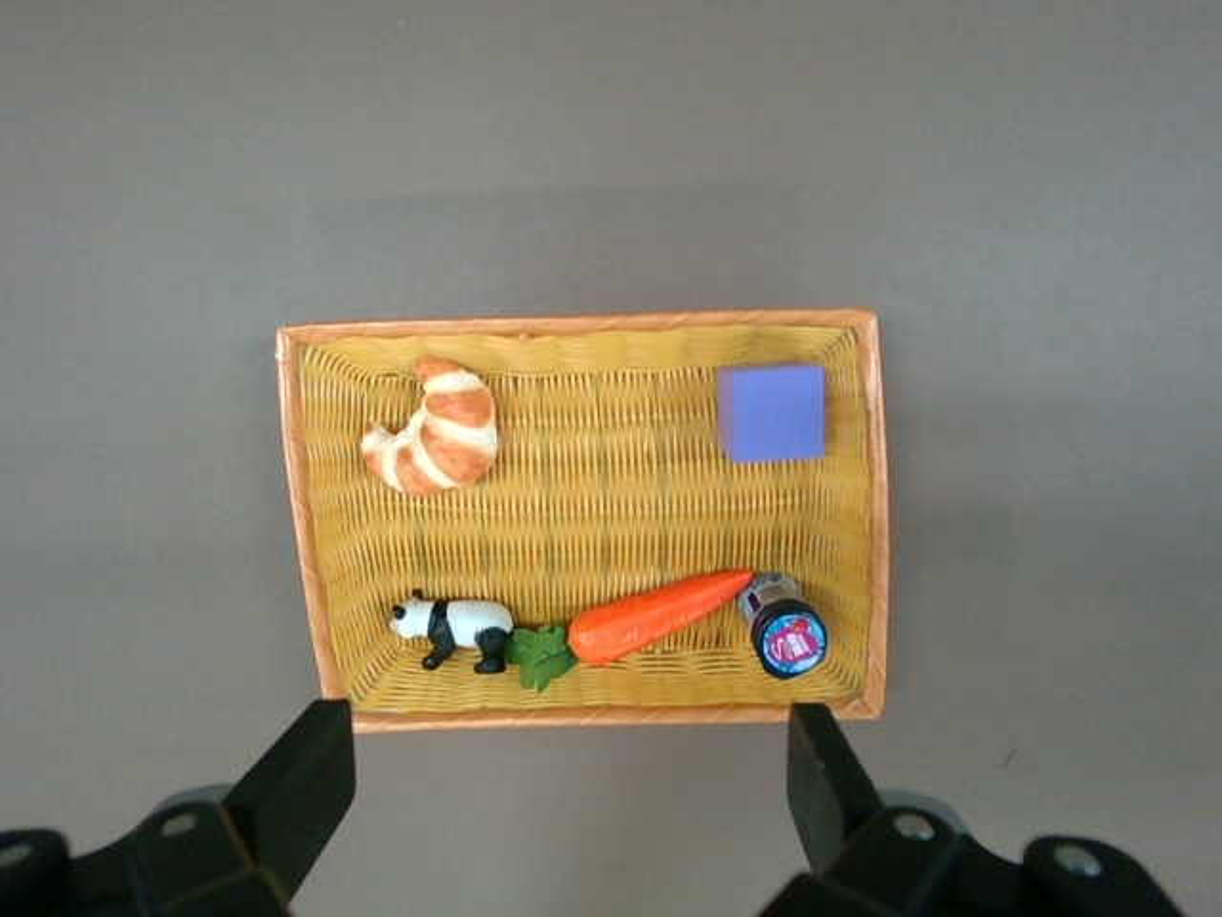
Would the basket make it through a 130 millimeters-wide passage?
No
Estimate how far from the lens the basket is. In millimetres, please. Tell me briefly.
The camera depth at the basket is 555 millimeters.
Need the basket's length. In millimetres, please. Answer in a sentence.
The real-world length of the basket comes to approximately 394 millimeters.
